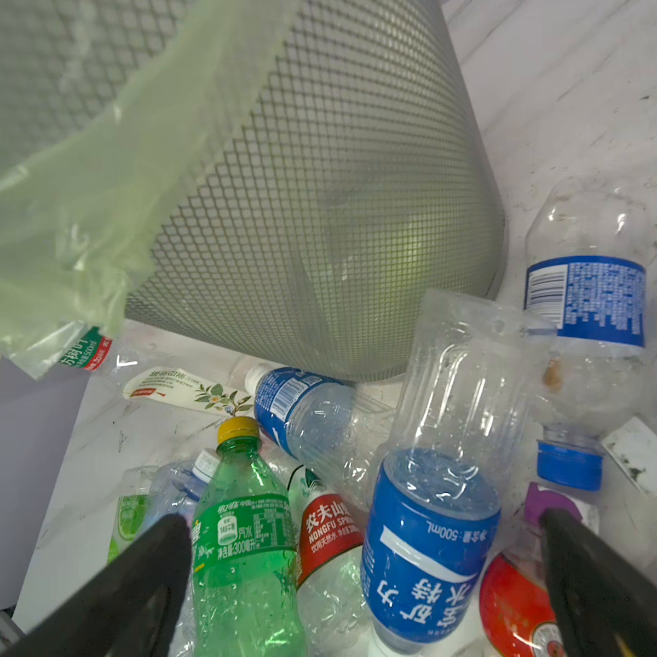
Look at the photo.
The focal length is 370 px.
The blue-labelled bottle at (433,540): which way does the green bottle at (246,530) have to move to get there, right or left?
Answer:
right
Approaching the green bottle at (246,530): gripper up or down in frame?
Answer:
down
